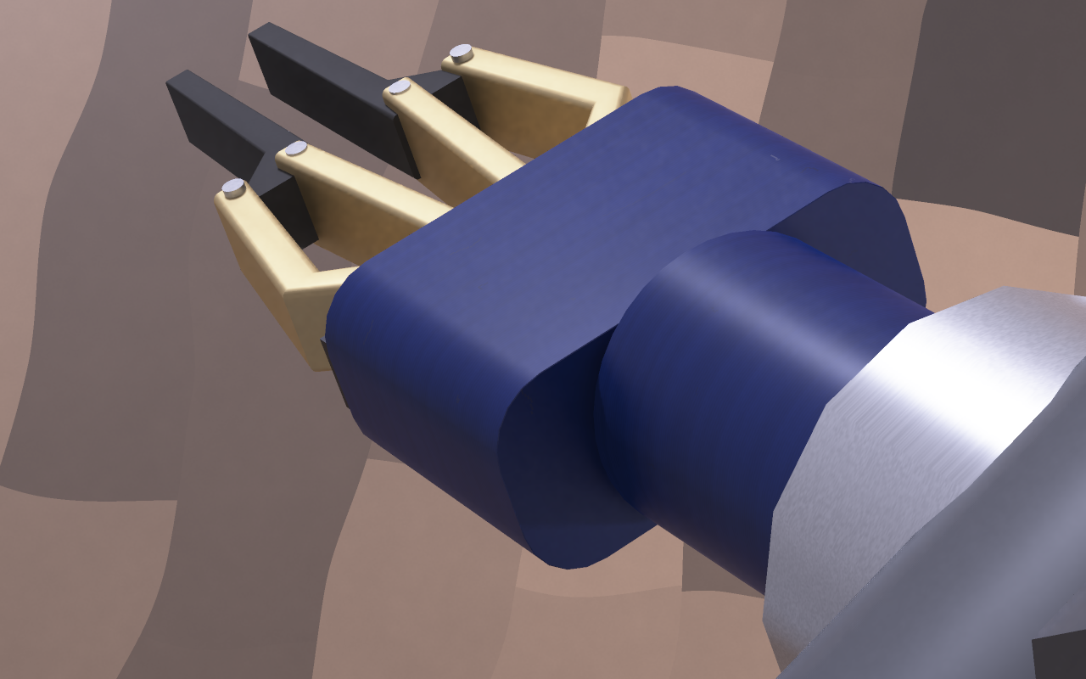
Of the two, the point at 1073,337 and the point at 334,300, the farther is the point at 334,300.
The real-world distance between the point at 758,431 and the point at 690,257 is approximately 47mm.
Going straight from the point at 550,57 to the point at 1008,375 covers 653mm.
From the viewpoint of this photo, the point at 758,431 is 671mm away.
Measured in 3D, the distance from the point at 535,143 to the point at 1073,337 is 207mm.
